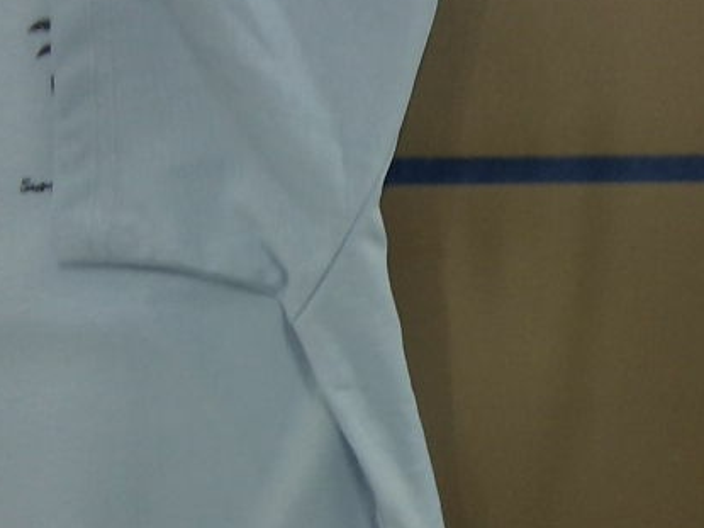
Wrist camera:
Looking through the camera, pixel column 326, row 180 is about 0.272 metres away.
A straight line from pixel column 564, row 284 to pixel column 530, row 157 would be 0.046 metres long.
From the lens, pixel column 224, row 289 is about 0.278 metres away.
Pixel column 564, row 284 has a depth from the camera of 0.267 metres.
The range from the camera to pixel column 270, row 352 is 0.278 metres.
The camera sees pixel column 531, row 111 at a depth of 0.266 metres.
Between pixel column 531, row 111 and pixel column 326, row 180, the distance is 0.075 metres.
